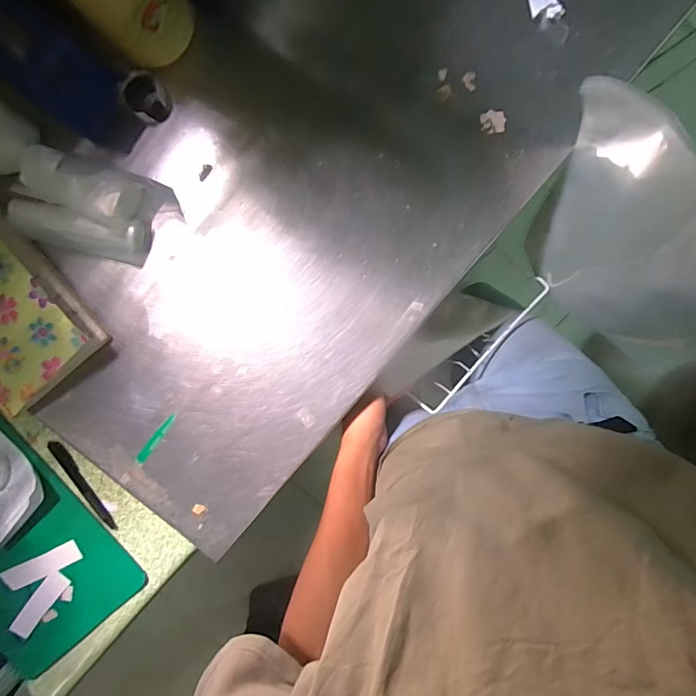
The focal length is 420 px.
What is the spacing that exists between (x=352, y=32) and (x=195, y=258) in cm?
29.7

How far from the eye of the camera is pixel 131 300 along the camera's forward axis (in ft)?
1.514

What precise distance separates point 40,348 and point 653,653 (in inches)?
20.94

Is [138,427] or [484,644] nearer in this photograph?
[484,644]

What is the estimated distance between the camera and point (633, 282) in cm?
47.4

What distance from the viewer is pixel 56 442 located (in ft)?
1.658

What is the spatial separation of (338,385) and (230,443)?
14.1 cm

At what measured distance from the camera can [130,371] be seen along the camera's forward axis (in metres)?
0.471

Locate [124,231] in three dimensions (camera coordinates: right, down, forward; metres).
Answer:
(-0.234, -0.121, 0.431)

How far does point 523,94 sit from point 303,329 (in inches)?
13.42

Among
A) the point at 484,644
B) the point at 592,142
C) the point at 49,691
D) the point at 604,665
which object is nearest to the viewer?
the point at 604,665

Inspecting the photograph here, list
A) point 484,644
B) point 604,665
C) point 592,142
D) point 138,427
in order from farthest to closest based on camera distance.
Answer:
point 138,427
point 592,142
point 484,644
point 604,665

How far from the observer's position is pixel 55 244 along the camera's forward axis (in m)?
0.449

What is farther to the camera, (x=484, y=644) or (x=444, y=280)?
(x=444, y=280)

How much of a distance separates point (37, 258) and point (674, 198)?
2.019ft

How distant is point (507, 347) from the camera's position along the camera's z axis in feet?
1.955

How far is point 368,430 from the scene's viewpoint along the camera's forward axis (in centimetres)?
50.0

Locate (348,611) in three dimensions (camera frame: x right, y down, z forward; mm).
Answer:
(0, 173, 280)

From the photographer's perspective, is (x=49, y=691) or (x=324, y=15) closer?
(x=324, y=15)

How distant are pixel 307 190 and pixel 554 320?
40.0cm

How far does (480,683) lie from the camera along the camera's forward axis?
0.687 ft

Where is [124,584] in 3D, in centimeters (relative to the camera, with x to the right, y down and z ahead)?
(-28.1, 29.6, 52.3)

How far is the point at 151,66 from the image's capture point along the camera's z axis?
42.2cm
